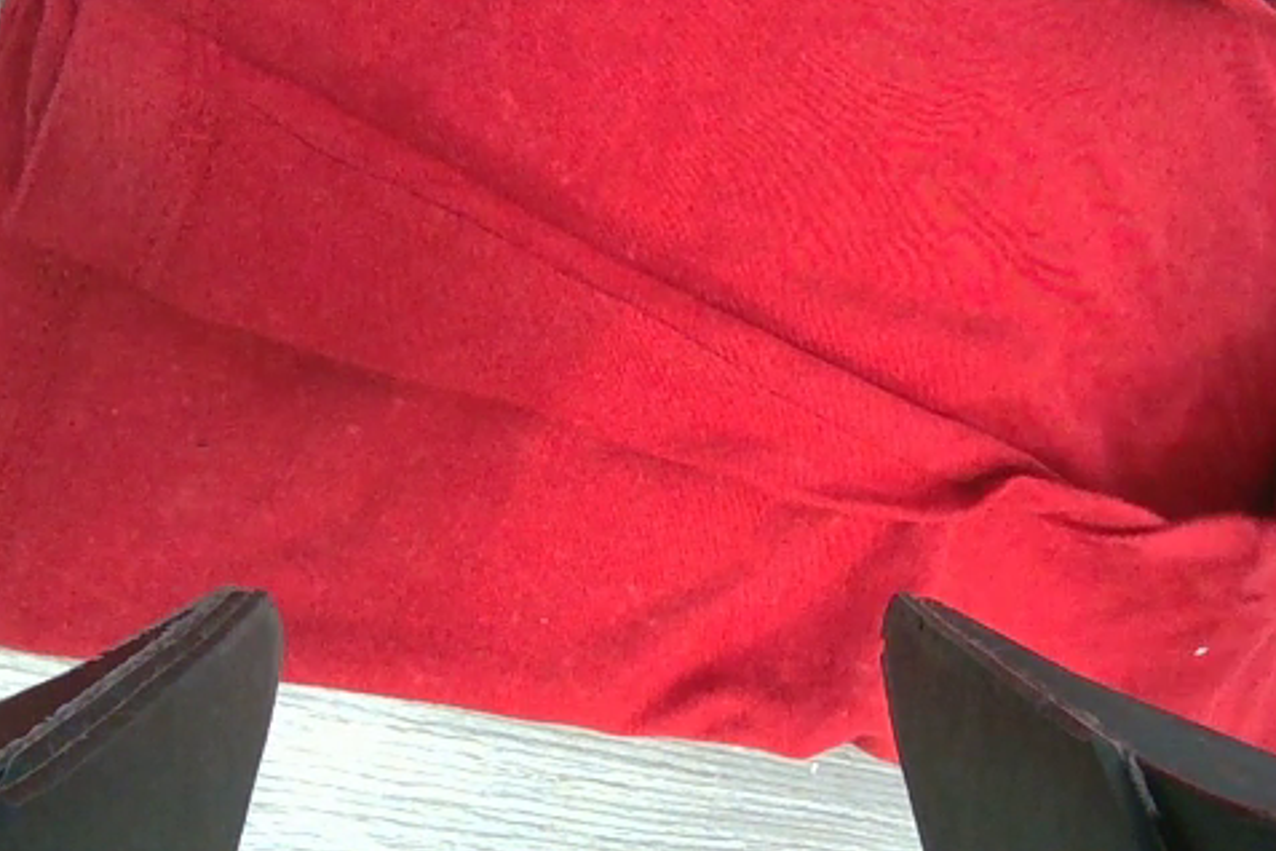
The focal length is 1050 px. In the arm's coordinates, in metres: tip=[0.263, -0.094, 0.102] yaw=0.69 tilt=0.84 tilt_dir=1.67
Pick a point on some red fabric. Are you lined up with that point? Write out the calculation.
Red fabric: pixel (589, 266)
Where the gripper would land, going straight down: (362, 497)
Error right in the image ≈ 0.052 m
Error up in the image ≈ 0.047 m
Image right, in the arm's axes = (cos(yaw), sin(yaw)) = (cos(0.69), sin(0.69)) = (0.771, 0.637)
Image up, in the arm's axes = (-sin(yaw), cos(yaw)) = (-0.637, 0.771)
Move = error right * image right + error up * image up = 0.052 * (0.771, 0.637) + 0.047 * (-0.637, 0.771) = (0.010, 0.069) m
Target = tip + move = (0.263, -0.094) + (0.010, 0.069) = (0.273, -0.025) m
Distance to move = sqrt(0.010^2 + 0.069^2) = 0.070 m
Lined up (within 0.02 m)? 0.070 >= 0.02, so no
